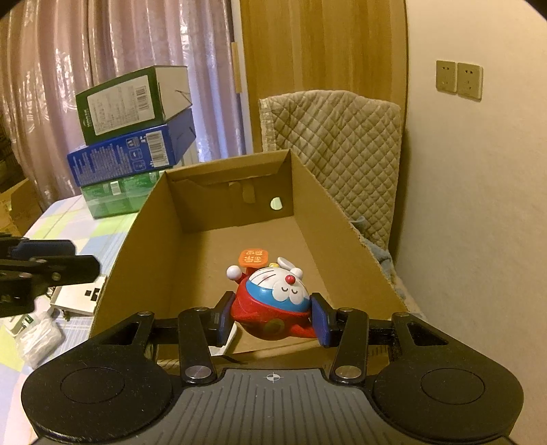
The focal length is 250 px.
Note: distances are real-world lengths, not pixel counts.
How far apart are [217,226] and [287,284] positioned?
345 millimetres

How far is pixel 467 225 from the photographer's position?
51.8 cm

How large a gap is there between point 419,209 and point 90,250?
913 millimetres

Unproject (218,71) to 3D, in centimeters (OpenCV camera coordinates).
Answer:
(-30.3, -93.8, 121.1)

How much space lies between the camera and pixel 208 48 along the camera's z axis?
112.8cm

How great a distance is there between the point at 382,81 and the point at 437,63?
190 millimetres

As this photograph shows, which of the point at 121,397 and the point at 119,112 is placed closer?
the point at 121,397

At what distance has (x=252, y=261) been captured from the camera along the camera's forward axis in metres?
0.151

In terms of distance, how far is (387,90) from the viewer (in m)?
0.629

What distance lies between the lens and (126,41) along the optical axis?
969 mm

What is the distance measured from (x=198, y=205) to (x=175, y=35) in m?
1.270

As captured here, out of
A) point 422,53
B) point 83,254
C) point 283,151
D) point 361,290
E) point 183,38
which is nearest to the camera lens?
point 361,290

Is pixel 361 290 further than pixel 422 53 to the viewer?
No

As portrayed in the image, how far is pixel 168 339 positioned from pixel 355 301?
18.2cm

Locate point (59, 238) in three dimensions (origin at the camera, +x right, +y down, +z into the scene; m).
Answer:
(-0.543, 0.003, 0.489)

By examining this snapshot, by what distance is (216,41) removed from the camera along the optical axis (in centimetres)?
110.0

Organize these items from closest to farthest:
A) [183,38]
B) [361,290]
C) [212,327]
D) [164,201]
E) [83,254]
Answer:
[212,327], [361,290], [164,201], [83,254], [183,38]

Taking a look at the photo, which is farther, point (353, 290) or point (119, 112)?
point (119, 112)

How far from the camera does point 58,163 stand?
50.17 inches

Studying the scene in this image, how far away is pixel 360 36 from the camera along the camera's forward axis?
1.732 ft

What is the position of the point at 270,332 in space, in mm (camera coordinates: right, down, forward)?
(-1, 47, 120)

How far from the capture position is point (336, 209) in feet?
0.777

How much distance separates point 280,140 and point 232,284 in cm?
43.0
